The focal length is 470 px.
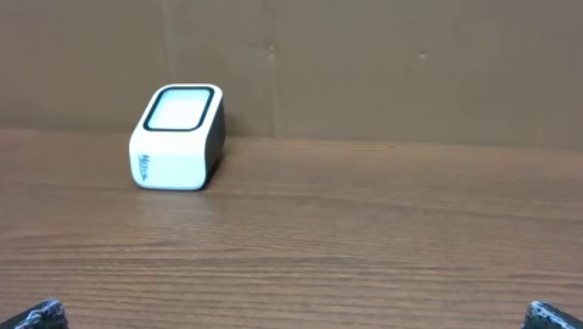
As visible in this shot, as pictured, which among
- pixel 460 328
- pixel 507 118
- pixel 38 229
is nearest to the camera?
pixel 460 328

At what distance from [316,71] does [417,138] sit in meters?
0.16

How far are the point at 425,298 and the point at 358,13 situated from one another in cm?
35.8

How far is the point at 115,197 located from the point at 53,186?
0.10 meters

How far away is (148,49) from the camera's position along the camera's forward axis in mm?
650

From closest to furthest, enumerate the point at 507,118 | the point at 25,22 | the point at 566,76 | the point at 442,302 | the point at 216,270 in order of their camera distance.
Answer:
the point at 442,302, the point at 216,270, the point at 566,76, the point at 507,118, the point at 25,22

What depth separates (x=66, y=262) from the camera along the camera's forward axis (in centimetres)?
42.4

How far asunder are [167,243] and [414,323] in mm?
234

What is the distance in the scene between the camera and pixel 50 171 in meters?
0.59

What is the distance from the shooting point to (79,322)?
0.35 m

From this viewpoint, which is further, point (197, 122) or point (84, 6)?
point (84, 6)

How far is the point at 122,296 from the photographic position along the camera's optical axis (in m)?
0.38

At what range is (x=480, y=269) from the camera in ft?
1.27

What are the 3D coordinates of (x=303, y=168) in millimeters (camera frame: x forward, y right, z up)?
(569, 15, -5)

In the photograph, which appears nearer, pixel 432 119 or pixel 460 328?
pixel 460 328

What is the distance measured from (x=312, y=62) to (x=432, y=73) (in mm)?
154

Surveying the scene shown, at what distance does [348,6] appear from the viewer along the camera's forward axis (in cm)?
56.9

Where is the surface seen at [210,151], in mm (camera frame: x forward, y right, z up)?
(541, -94, 15)

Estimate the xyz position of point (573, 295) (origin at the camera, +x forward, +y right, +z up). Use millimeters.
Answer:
(355, 215, -100)

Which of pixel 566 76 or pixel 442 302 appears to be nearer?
pixel 442 302

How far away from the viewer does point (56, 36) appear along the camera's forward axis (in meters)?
0.67

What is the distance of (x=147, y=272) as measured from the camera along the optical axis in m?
0.41

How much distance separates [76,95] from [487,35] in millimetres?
586
